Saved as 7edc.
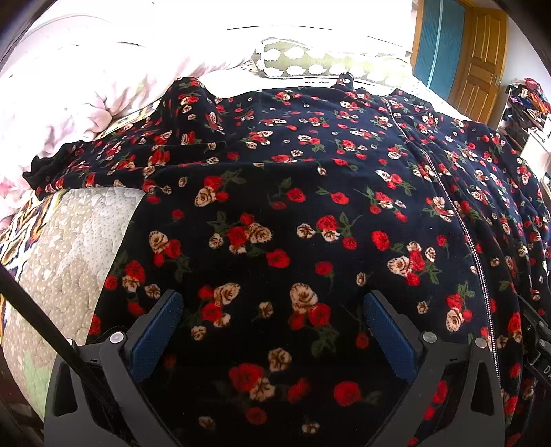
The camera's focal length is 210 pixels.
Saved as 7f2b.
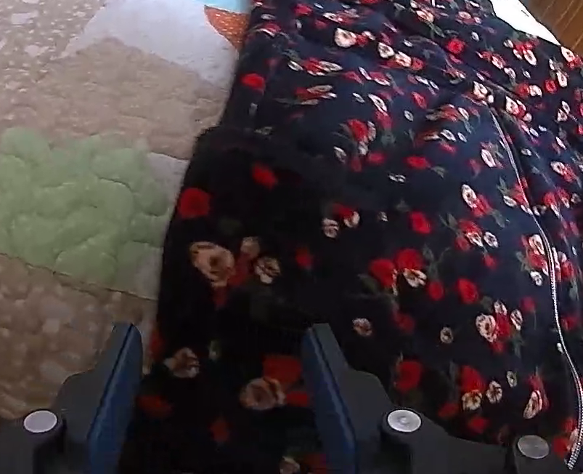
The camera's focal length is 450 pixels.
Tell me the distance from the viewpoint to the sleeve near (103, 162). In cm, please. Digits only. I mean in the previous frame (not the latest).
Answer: 21.2
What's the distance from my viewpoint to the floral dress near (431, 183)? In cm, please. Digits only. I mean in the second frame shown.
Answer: 24.8
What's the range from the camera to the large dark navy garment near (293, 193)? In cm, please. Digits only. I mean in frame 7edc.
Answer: 14.6
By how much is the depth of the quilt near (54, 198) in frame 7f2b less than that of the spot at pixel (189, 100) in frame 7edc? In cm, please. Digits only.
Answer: 6.0
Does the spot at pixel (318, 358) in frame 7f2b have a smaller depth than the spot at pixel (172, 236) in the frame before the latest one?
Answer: Yes
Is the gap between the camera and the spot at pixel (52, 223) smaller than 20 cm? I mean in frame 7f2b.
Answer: Yes
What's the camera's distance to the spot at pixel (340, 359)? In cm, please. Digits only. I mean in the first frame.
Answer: 8.8
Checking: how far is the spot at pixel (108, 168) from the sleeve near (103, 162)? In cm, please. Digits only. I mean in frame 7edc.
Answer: 3.8
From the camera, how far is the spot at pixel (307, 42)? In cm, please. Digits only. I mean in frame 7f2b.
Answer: 30.4
